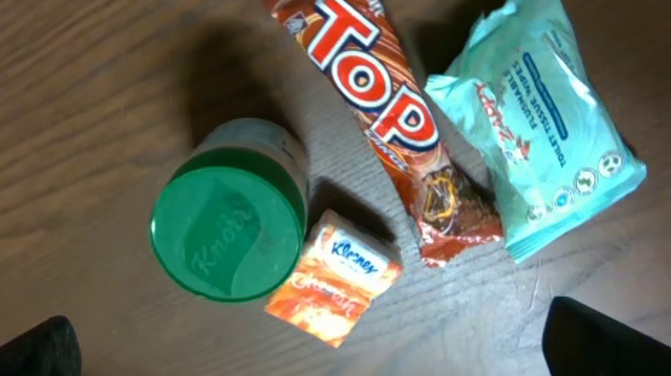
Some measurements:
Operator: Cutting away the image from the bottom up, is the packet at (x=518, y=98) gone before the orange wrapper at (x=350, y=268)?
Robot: no
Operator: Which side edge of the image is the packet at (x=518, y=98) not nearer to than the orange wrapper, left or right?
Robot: left
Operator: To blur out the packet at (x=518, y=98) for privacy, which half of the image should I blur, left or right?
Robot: right
